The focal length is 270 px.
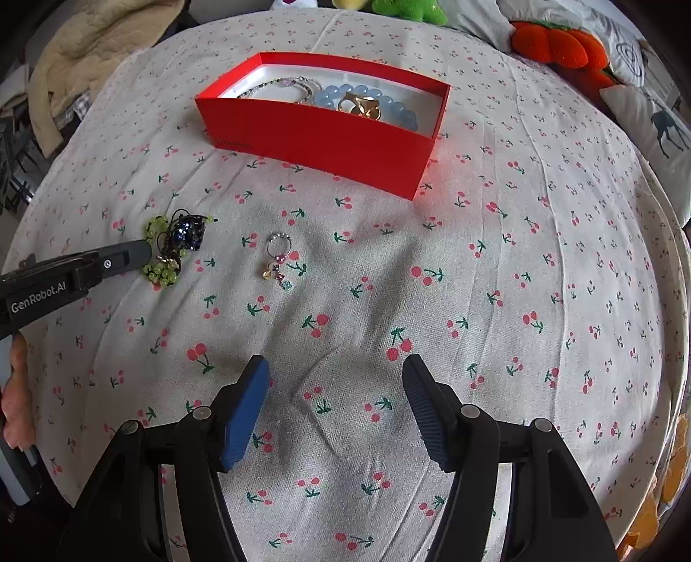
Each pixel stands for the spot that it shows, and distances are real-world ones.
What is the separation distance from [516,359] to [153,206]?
0.899 feet

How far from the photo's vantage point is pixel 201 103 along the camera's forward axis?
0.480ft

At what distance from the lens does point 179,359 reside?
12.5cm

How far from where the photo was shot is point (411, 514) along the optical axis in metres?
0.092

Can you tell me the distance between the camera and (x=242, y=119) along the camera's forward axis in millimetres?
155

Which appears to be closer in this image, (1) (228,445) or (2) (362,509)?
(1) (228,445)

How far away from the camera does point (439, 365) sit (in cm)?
12.9

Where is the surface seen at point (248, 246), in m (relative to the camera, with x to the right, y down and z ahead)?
(-0.056, -0.028, 0.156)

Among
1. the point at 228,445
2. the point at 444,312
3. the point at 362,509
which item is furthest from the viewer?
the point at 444,312

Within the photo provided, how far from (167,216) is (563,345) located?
0.293 metres

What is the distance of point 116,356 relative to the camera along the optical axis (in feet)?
0.396

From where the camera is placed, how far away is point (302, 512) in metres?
0.095

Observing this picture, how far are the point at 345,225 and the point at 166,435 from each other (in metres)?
0.144

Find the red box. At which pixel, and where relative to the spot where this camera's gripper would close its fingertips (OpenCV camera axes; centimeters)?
(320, 138), offset (-1.3, -13.6, 2.4)

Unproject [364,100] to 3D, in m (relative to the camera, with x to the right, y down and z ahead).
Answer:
(0.017, -0.124, 0.140)

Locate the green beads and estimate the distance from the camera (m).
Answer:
(162,273), 0.145 m

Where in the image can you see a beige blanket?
(87, 52)

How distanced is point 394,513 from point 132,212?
267mm

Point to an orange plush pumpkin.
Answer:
[557,43]

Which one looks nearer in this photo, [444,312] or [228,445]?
[228,445]

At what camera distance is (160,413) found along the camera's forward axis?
0.358ft

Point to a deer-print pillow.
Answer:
(661,126)
